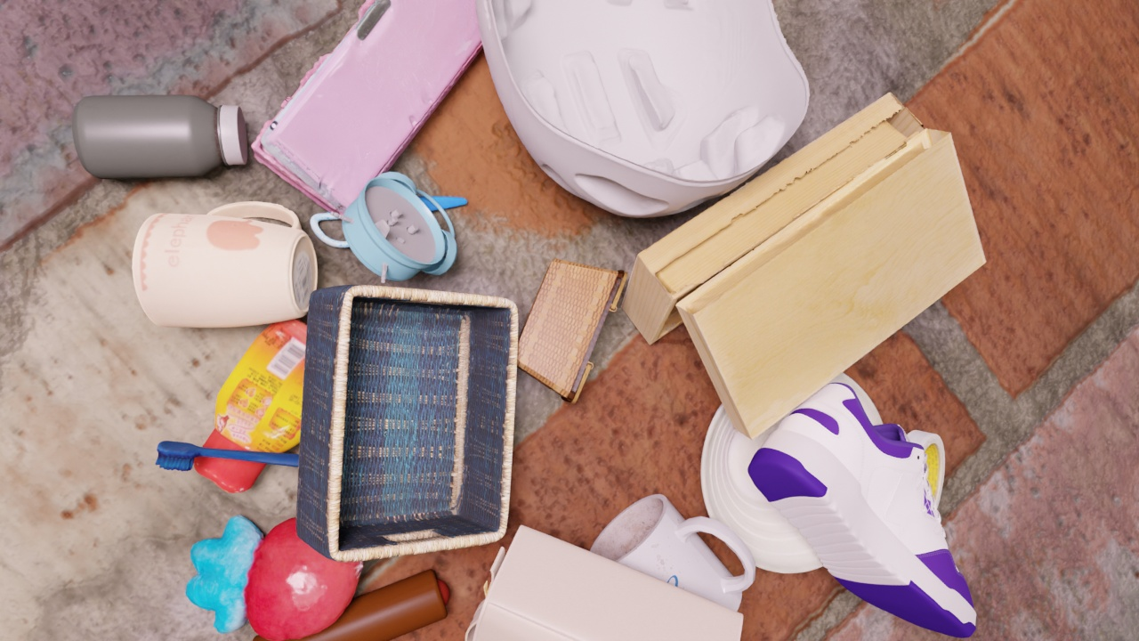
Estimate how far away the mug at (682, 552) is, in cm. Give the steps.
Edges: (612, 519), (755, 577)
Actual size ~ 12.4 cm
Apparent size = sqrt((755 - 612)**2 + (577 - 519)**2) = 154 px
Focal length ~ 820 px
Distance = focal length * actual size / apparent size = 820 * 12.4 / 154 = 66.0 cm
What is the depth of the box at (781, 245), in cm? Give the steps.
Edges: (650, 344), (935, 130)
Actual size ~ 28.0 cm
Apparent size = sqrt((935 - 650)**2 + (344 - 130)**2) = 356 px
Distance = focal length * actual size / apparent size = 820 * 28.0 / 356 = 64.5 cm
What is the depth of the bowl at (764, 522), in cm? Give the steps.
Edges: (842, 373), (758, 567)
Actual size ~ 18.1 cm
Apparent size = sqrt((842 - 758)**2 + (567 - 373)**2) = 211 px
Distance = focal length * actual size / apparent size = 820 * 18.1 / 211 = 70.3 cm
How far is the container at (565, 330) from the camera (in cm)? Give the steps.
Edges: (614, 269), (562, 398)
Actual size ~ 11.3 cm
Apparent size = sqrt((614 - 562)**2 + (398 - 269)**2) = 139 px
Distance = focal length * actual size / apparent size = 820 * 11.3 / 139 = 66.7 cm
